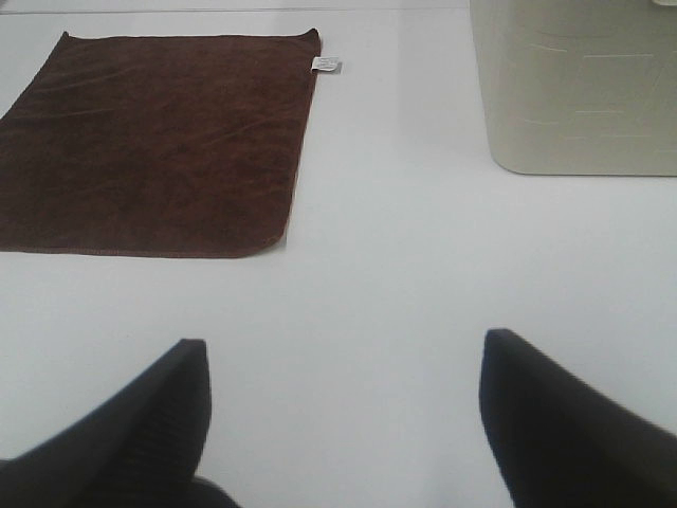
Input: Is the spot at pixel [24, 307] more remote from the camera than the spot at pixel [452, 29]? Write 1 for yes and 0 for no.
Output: 0
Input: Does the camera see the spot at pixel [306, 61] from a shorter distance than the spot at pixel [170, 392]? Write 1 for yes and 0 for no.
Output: 0
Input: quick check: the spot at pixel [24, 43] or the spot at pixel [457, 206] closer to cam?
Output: the spot at pixel [457, 206]
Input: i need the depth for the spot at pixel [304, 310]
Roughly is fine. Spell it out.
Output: forty centimetres
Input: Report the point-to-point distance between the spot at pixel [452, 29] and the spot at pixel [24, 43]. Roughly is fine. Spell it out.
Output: fifty-two centimetres
